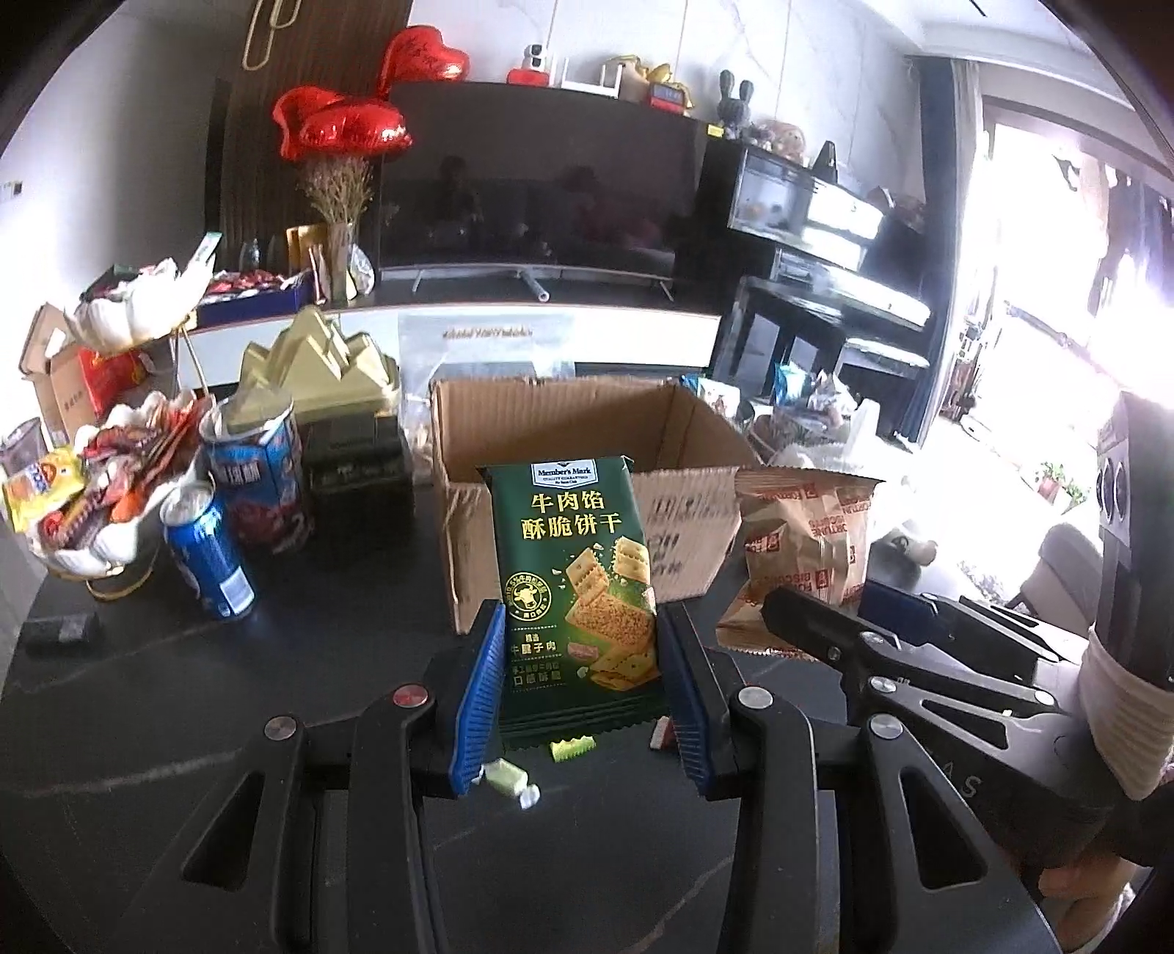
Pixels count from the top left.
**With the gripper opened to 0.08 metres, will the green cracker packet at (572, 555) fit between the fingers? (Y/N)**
Y

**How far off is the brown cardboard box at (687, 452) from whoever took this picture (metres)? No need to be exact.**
0.42 metres

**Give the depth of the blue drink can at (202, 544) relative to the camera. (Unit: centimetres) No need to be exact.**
25 centimetres

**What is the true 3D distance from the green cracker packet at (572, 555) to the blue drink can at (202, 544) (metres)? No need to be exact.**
0.31 metres

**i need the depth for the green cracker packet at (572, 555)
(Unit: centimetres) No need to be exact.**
13 centimetres

